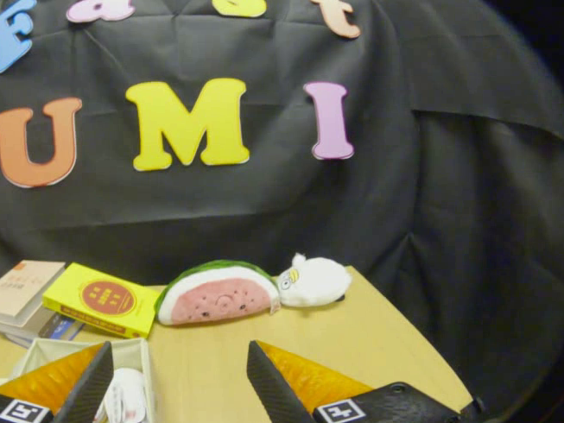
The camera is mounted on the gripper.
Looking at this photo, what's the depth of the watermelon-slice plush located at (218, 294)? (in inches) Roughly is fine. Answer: 22
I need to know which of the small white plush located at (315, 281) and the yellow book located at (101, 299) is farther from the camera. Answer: small white plush
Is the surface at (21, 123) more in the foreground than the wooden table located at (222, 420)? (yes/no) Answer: No
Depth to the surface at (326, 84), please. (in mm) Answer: 879
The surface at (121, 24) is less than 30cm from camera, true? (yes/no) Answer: No
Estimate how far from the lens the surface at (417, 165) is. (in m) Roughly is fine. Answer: 1.10
